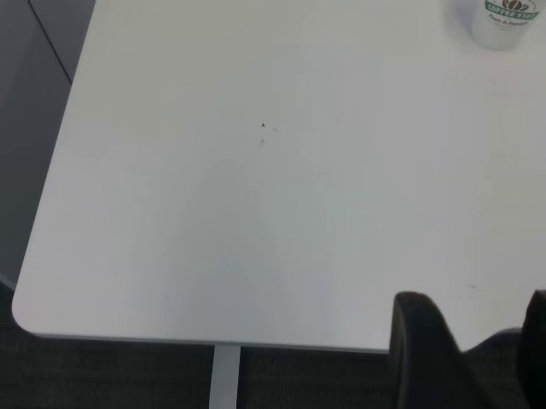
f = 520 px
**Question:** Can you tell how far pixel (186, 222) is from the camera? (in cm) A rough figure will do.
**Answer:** It's about 52 cm away.

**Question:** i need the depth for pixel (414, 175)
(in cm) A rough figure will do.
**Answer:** I'd say 54 cm.

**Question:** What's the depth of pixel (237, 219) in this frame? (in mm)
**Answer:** About 519 mm.

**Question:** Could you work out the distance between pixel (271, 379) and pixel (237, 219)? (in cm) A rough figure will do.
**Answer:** It's about 84 cm.

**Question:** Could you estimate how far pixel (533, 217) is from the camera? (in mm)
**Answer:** Pixel (533, 217) sits about 516 mm away.

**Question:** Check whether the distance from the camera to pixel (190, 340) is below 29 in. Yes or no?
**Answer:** Yes

